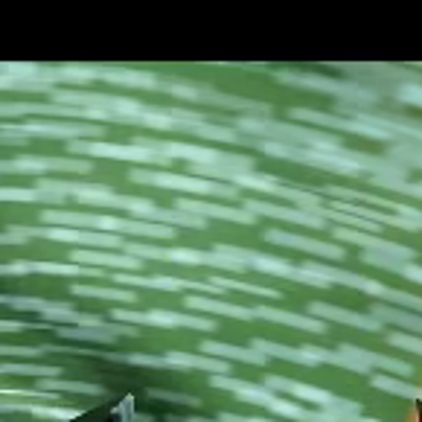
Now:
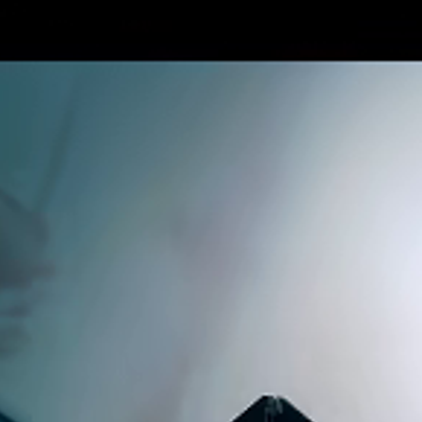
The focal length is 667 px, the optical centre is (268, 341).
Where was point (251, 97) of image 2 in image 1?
out of view
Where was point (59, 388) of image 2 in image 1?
out of view
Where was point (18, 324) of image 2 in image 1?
out of view
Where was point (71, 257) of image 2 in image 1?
out of view
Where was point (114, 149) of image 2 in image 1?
out of view
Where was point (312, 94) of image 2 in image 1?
out of view
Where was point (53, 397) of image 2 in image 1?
out of view
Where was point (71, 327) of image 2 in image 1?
out of view
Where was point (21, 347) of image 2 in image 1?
out of view
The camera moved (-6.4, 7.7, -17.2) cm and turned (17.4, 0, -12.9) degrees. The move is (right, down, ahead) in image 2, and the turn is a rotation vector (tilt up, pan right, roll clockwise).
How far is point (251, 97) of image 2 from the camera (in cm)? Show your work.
In image 1: out of view, so can't triangulate
Depth: about 42.2 cm
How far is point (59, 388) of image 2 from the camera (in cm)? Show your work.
In image 1: out of view, so can't triangulate
Depth: about 53.0 cm
